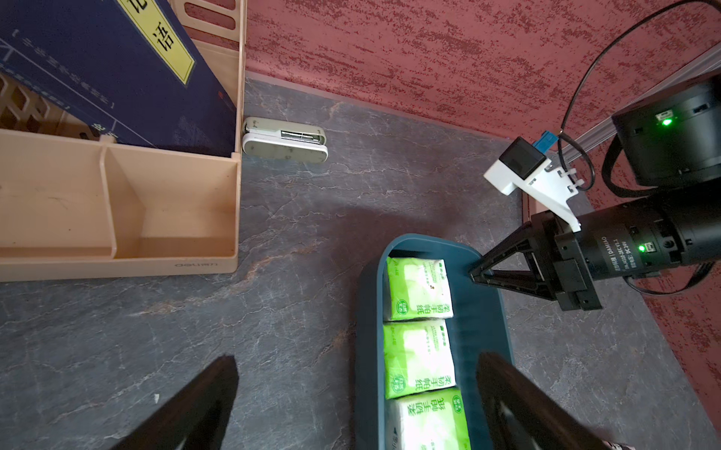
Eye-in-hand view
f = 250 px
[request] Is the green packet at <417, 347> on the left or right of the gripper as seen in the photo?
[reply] right
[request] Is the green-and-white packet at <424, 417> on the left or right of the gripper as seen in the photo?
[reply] right
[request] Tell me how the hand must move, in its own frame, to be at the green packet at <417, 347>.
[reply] 5.6 cm to the right, then 11.7 cm down, then 10.1 cm forward
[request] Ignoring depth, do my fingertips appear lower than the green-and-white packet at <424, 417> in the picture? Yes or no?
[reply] no
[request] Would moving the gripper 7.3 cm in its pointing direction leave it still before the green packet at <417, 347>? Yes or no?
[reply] yes
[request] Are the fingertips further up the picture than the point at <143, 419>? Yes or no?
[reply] yes
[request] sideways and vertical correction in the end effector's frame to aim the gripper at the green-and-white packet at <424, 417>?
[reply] 5.7 cm to the right, then 14.8 cm down
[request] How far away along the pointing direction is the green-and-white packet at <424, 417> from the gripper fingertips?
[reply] about 6.0 cm
